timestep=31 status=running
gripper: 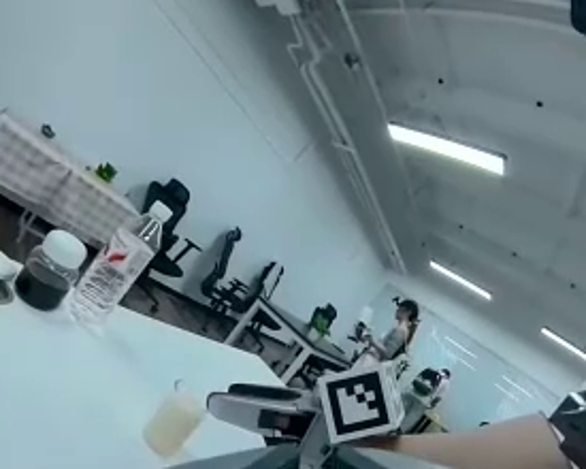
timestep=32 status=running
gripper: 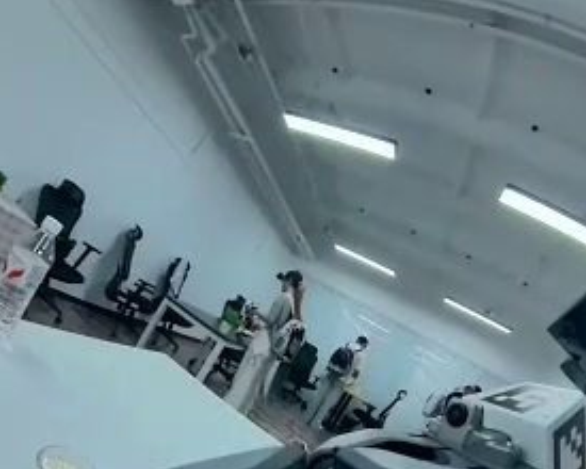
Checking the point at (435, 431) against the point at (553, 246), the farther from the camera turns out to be the point at (553, 246).
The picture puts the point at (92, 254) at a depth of 3.16 m.
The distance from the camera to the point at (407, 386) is 4.68 m.
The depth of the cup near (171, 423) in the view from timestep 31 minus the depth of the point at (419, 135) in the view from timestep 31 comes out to -2.49 m.
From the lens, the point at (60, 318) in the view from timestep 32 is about 2.44 m away.
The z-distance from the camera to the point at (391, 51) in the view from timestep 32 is 2.79 m.
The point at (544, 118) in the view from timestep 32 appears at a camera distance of 2.30 m.
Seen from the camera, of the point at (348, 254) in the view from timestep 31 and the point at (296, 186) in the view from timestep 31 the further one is the point at (348, 254) in the view from timestep 31.
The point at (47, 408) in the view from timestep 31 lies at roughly 0.27 m from the camera.
